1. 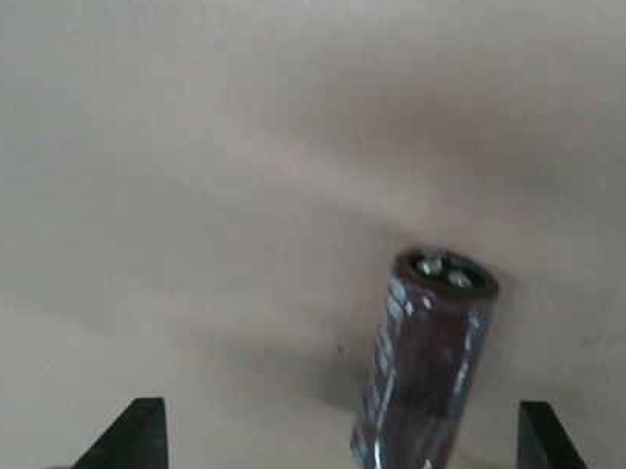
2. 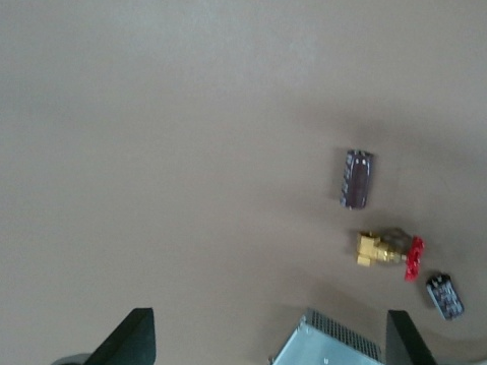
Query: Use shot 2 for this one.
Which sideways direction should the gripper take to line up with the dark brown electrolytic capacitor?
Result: Right
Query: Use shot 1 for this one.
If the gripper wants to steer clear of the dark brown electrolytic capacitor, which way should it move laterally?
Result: Left
